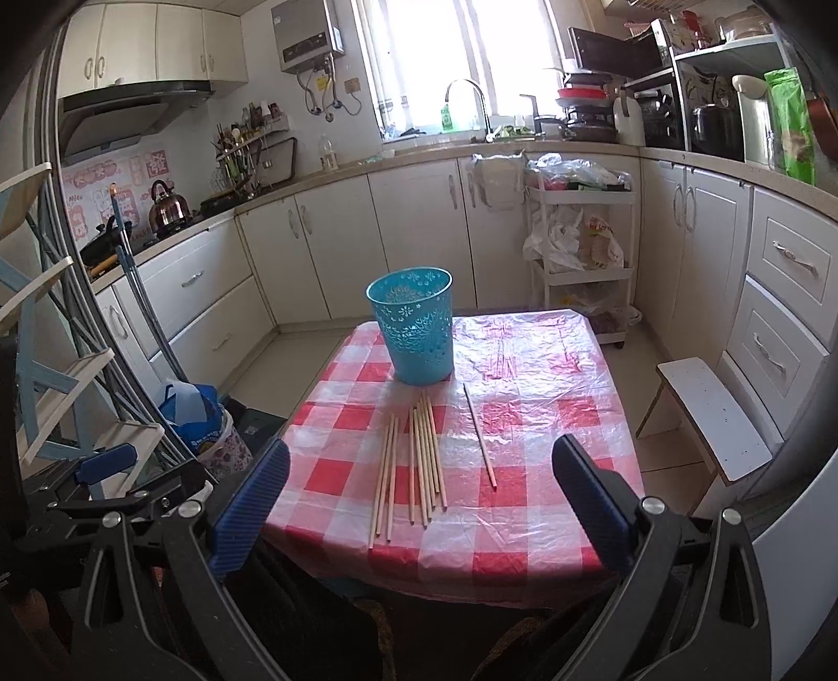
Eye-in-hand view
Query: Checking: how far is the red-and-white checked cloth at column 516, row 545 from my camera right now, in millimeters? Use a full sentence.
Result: Relative to the camera, the red-and-white checked cloth at column 516, row 545 sits at a depth of 273 mm.
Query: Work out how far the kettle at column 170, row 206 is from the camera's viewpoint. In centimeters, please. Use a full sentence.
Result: The kettle at column 170, row 206 appears at a camera distance of 114.2 cm.
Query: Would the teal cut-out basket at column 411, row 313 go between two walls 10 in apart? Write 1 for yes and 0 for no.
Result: 1
